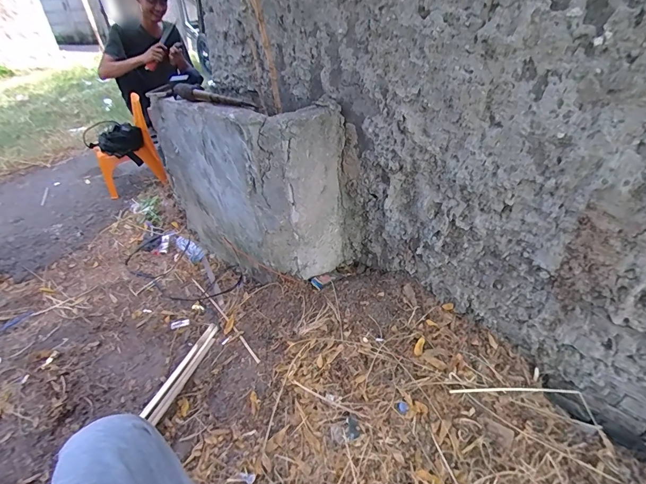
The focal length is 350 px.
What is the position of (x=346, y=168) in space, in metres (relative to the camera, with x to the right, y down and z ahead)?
(0.072, -0.225, 1.070)

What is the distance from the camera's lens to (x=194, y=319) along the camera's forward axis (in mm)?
1174

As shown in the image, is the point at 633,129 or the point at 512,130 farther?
the point at 512,130

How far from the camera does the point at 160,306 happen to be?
4.104ft

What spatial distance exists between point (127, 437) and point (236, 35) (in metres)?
1.144

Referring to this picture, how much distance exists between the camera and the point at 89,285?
1355 mm

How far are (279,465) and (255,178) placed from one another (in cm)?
71.4

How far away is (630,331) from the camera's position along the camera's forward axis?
738 mm

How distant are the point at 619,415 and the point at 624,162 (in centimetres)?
63.2

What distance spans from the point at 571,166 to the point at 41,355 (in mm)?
1523

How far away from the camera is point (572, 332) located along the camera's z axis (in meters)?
0.826

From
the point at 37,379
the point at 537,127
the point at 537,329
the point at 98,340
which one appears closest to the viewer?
the point at 537,127

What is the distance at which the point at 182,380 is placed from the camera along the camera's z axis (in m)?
0.996

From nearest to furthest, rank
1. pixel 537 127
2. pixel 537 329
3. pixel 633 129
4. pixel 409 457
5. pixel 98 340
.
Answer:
pixel 633 129 < pixel 537 127 < pixel 409 457 < pixel 537 329 < pixel 98 340

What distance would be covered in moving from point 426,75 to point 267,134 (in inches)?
16.12

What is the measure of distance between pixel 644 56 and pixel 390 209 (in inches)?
23.56

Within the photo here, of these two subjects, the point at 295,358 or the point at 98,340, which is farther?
the point at 98,340

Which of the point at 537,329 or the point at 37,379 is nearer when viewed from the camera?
the point at 537,329

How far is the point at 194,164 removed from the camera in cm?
119.5

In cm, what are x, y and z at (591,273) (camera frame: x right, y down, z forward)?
(56.7, 6.7, 74.2)

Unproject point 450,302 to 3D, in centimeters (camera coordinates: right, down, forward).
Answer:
(37.6, 17.8, 104.3)

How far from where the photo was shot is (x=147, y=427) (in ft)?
1.520

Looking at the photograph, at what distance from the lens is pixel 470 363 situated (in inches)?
36.52
